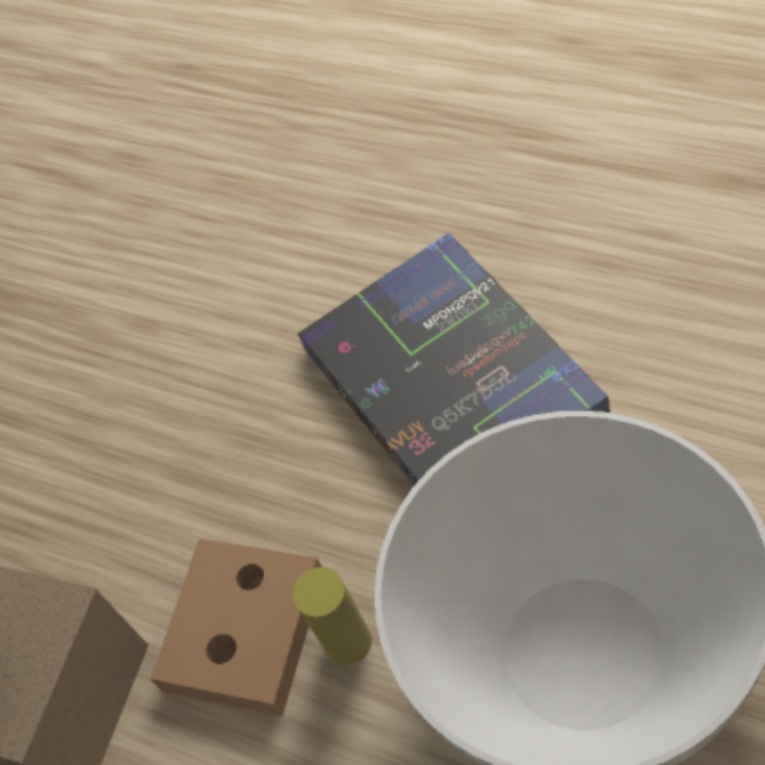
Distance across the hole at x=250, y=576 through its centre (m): 0.015 metres
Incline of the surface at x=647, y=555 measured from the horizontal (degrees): 50°
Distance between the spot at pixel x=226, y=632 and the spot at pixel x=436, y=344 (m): 0.201 metres
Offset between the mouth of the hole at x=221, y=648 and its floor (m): 0.016 metres
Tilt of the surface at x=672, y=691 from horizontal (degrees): 45°
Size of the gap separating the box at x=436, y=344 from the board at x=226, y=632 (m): 0.067 metres
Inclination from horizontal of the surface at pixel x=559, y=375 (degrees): 0°
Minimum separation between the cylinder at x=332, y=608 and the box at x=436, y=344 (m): 0.069 metres
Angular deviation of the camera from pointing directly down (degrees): 34°
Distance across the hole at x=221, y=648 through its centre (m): 0.017 metres
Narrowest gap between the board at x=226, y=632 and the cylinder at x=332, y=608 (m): 0.011 metres
